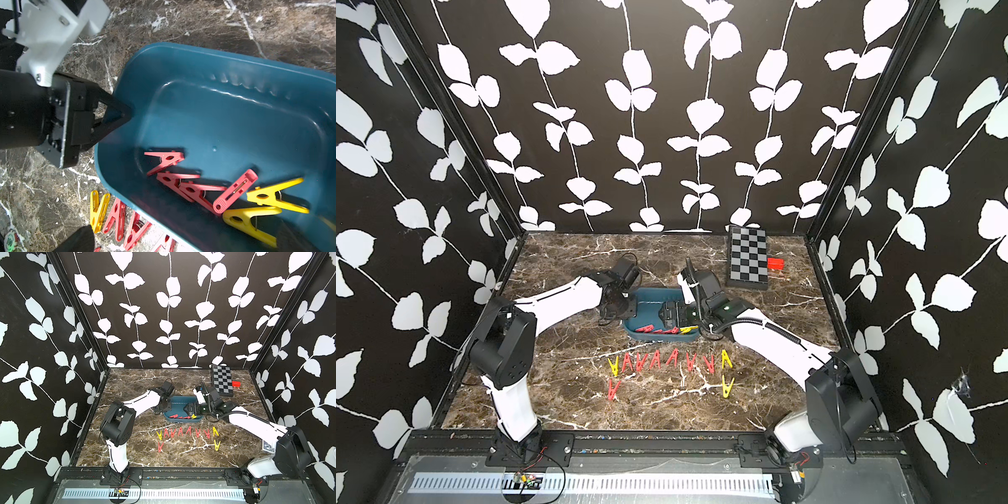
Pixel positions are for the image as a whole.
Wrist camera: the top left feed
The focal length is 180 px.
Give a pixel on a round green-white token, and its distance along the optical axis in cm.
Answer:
[10,241], 38.7 cm

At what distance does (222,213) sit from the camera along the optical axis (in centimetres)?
19.7

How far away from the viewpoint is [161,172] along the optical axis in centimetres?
24.9

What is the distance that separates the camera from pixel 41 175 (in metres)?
0.383

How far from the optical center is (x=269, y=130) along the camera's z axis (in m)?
0.199

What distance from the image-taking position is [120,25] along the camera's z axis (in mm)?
355

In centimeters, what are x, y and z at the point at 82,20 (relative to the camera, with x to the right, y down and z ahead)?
(-6.9, -8.1, 16.1)

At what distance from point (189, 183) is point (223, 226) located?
0.185ft

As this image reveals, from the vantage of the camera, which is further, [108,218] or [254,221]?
[108,218]

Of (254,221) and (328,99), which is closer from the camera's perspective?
(328,99)

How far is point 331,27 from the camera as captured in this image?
0.626 feet

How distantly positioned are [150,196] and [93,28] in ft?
0.558

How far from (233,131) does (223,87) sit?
53 millimetres

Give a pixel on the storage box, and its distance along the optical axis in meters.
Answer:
(236, 107), 0.221 meters

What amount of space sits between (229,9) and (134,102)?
0.180 metres

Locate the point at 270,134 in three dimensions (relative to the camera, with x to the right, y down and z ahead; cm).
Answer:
(11.6, 1.0, 19.8)

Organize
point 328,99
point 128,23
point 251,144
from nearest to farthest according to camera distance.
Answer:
1. point 328,99
2. point 251,144
3. point 128,23

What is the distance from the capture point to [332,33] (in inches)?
7.46

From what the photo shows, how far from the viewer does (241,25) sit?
24.1 cm
